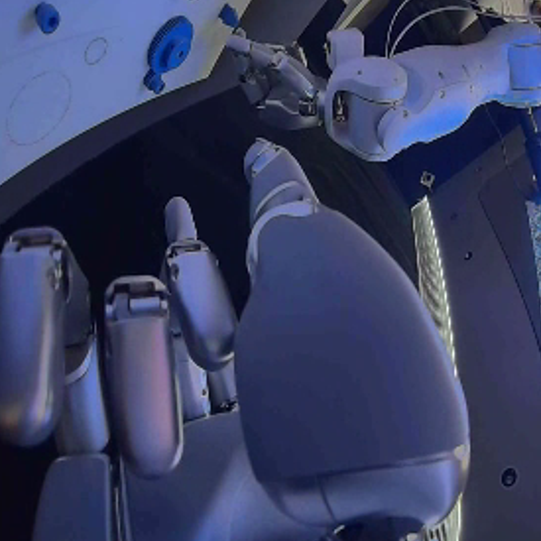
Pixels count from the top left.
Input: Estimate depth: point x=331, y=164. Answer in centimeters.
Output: 167.9 centimeters
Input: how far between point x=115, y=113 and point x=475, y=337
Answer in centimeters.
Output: 182.6 centimeters
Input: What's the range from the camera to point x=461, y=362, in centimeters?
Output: 130.4 centimeters
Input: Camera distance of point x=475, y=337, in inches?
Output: 51.9 inches
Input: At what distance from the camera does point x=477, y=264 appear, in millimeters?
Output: 1577 millimeters
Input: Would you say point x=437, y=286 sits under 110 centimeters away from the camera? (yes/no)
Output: no
